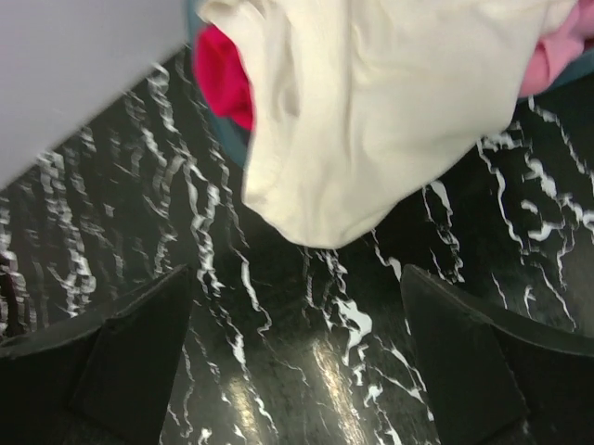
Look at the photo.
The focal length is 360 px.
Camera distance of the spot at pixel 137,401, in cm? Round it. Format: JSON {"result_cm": 10}
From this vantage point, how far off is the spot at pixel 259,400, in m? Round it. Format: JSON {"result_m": 0.35}
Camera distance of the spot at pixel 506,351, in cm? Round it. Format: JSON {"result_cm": 7}
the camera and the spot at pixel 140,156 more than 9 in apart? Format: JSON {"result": true}
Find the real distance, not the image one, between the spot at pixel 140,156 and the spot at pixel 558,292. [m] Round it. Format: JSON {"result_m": 0.44}
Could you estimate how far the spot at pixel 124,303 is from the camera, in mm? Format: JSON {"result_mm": 102}
